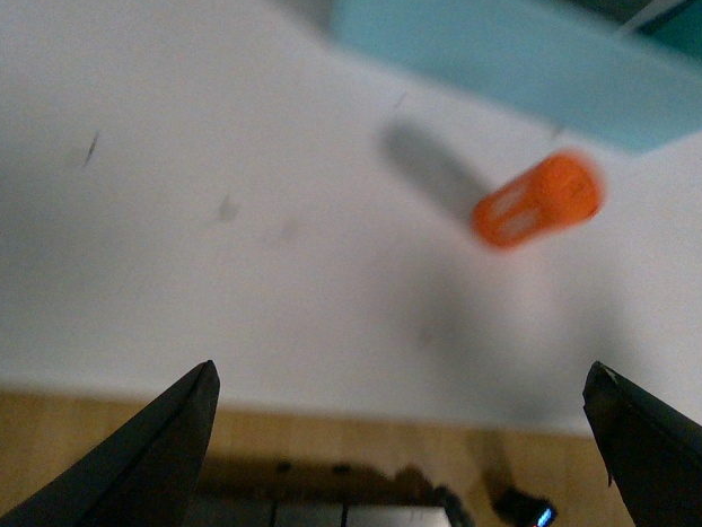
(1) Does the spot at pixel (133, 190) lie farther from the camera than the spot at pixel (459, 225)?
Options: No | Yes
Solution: No
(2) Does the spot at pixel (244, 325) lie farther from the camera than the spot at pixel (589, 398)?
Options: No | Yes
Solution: Yes
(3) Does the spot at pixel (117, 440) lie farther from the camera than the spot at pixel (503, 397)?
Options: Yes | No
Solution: No
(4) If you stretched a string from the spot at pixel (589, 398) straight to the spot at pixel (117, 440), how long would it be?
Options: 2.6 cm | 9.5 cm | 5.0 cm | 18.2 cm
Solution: 9.5 cm
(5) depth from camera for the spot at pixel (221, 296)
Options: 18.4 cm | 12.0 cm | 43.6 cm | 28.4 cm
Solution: 28.4 cm
